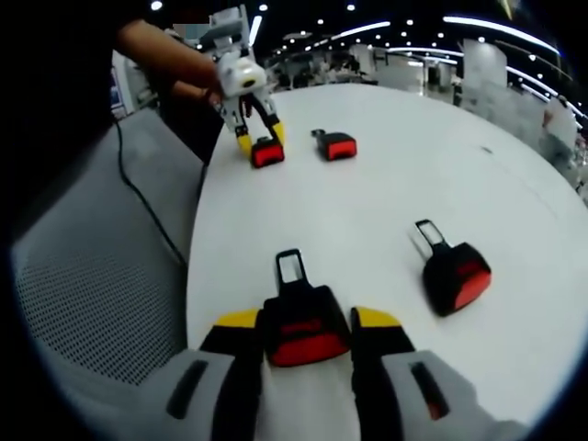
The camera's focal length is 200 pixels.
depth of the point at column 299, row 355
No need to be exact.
Close to 9 centimeters.
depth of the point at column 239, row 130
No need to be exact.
Close to 30 centimeters.
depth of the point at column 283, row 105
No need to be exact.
Close to 76 centimeters.
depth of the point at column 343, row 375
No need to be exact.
Close to 9 centimeters.
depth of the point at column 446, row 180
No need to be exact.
Close to 21 centimeters.
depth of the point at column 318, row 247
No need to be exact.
Close to 17 centimeters.
